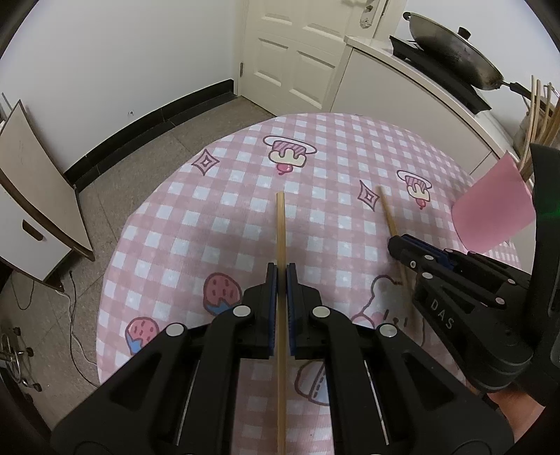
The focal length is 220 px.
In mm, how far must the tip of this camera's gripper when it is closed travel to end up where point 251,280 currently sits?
24

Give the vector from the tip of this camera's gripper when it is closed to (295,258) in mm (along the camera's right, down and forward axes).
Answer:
(10, -5, 22)

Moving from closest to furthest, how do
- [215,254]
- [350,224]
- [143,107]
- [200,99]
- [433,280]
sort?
1. [433,280]
2. [215,254]
3. [350,224]
4. [143,107]
5. [200,99]

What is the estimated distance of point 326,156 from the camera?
211 mm

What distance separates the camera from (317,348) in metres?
0.066

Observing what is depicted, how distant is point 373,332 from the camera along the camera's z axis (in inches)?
2.75

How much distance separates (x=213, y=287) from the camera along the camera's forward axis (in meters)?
0.133

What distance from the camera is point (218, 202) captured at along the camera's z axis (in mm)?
166

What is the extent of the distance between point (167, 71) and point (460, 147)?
4.758ft

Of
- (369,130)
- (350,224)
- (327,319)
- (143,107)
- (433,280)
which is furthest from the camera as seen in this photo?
(143,107)

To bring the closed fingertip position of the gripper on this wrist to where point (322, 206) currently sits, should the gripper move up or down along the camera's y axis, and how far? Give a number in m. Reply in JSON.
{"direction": "up", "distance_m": 0.043}

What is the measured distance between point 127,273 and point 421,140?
395mm

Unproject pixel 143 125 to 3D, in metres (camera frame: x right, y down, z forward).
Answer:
(-0.896, -0.582, 1.103)

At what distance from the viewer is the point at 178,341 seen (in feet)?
0.195

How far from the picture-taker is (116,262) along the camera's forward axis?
0.125 meters

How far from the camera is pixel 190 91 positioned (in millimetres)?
1216

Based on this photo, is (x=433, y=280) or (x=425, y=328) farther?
(x=425, y=328)

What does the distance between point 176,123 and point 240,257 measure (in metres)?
1.412

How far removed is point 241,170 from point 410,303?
7.28 inches

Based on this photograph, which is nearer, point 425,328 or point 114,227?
point 425,328

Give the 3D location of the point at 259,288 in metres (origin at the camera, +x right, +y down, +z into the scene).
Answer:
(-0.010, 0.034, 0.097)

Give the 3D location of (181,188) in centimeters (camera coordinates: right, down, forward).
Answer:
(-8.4, -2.2, 16.6)

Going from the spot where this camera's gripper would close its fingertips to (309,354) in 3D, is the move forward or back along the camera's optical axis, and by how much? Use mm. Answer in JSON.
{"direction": "back", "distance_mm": 64}

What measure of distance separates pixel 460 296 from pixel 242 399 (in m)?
0.139

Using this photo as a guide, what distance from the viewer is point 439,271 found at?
0.104m

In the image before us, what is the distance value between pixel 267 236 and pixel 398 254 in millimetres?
107

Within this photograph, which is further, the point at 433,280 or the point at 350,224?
the point at 350,224
